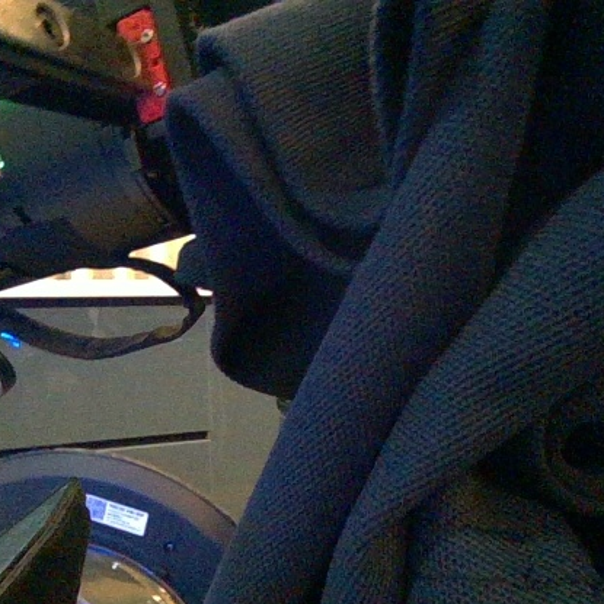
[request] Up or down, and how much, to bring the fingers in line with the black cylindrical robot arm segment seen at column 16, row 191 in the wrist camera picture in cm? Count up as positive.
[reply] 3.6
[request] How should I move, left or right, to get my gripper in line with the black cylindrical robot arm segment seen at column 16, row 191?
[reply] left
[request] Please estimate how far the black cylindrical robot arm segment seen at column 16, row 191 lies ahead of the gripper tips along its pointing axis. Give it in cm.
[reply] 6.0
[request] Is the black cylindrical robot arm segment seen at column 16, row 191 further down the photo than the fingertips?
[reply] no
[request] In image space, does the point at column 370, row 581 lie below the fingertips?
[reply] yes
